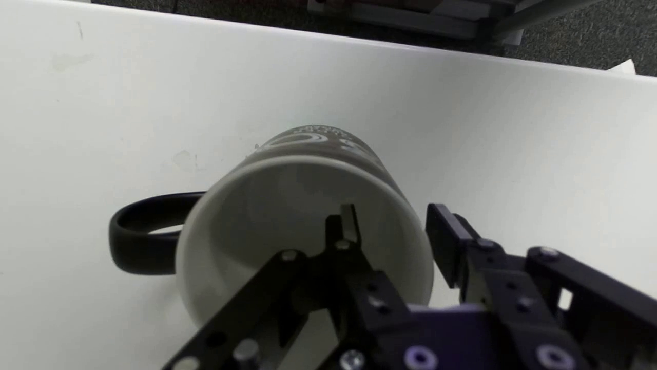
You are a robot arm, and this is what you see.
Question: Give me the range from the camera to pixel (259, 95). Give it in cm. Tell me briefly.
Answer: Looking through the camera, pixel (259, 95) is about 24.1 cm away.

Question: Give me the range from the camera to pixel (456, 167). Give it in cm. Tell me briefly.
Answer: Looking through the camera, pixel (456, 167) is about 24.6 cm away.

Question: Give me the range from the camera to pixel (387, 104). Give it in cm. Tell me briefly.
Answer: Looking through the camera, pixel (387, 104) is about 23.8 cm away.

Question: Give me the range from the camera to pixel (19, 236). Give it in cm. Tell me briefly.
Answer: Looking through the camera, pixel (19, 236) is about 27.5 cm away.

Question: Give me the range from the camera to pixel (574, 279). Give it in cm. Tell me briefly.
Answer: Looking through the camera, pixel (574, 279) is about 10.5 cm away.

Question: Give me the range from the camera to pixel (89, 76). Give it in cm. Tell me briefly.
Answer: Looking through the camera, pixel (89, 76) is about 24.3 cm away.

